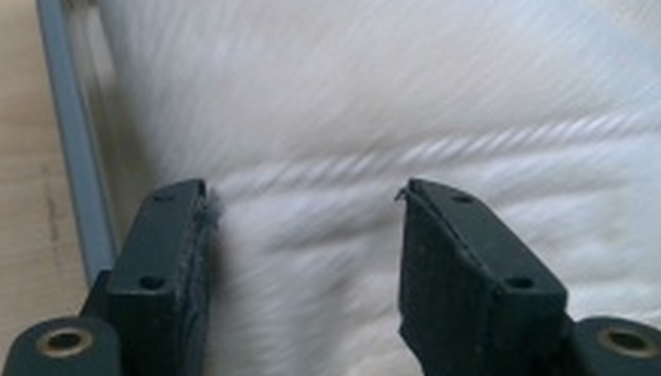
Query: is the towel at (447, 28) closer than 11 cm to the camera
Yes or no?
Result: no
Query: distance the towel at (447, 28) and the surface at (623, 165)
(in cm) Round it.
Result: 5
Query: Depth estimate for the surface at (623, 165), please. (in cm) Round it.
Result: 14
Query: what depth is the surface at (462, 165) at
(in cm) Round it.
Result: 14
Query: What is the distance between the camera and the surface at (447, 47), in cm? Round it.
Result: 14
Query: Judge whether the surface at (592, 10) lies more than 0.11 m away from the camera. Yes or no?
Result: yes
